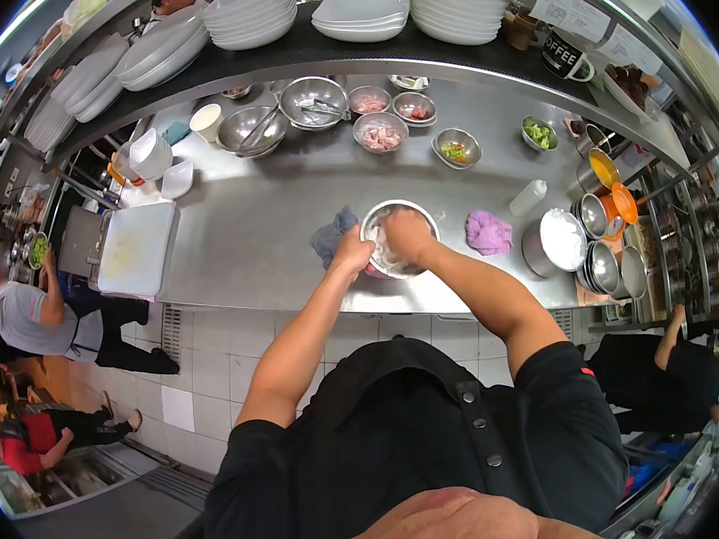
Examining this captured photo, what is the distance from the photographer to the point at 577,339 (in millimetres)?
1627

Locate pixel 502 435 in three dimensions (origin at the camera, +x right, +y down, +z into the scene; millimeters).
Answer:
(139, 160, 205)

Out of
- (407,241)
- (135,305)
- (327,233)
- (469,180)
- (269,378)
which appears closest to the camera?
(269,378)

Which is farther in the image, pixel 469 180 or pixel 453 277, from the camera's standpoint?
pixel 469 180

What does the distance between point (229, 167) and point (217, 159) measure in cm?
8.8

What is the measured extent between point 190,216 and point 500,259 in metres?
1.060

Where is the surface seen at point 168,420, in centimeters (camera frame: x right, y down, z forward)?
(-143.6, 113.4, 147.5)

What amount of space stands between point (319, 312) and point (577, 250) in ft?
2.714

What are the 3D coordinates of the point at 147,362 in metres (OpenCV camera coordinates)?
(-1.673, 0.732, 1.618)

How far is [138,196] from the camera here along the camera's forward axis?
35.31 inches

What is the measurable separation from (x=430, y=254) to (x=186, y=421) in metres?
2.038

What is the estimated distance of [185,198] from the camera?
87.7 cm

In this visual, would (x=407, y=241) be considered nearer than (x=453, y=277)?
No

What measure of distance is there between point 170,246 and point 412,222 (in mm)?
834

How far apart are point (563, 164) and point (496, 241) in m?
0.665

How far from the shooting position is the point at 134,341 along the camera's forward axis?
1.666 meters

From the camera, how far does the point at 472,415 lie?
24.7 cm

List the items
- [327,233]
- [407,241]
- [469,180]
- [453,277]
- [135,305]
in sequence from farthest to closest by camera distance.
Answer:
[135,305], [469,180], [327,233], [407,241], [453,277]

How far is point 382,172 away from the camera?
0.864 meters

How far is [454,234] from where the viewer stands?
79.1 cm

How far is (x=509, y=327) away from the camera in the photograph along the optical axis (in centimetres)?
36.5

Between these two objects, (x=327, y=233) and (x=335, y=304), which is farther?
(x=327, y=233)

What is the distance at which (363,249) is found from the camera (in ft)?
1.675
